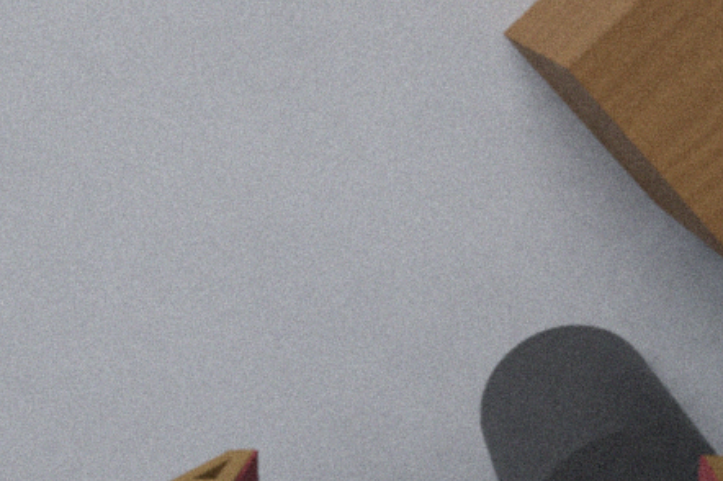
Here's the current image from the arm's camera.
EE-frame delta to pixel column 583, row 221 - 2.4 centimetres to the right, 3.4 centimetres up and 6.4 centimetres forward
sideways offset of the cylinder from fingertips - 2.3 centimetres to the right
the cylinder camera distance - 17.4 centimetres
